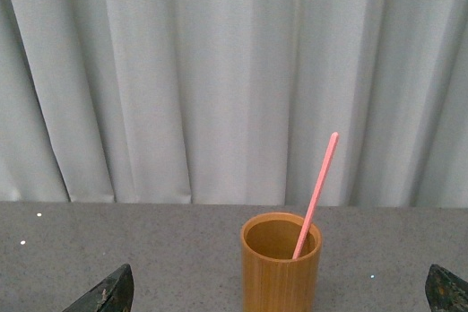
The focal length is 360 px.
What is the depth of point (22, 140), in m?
0.592
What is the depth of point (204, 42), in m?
0.531
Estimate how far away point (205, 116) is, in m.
0.592
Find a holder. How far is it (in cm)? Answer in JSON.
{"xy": [280, 280], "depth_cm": 34.5}
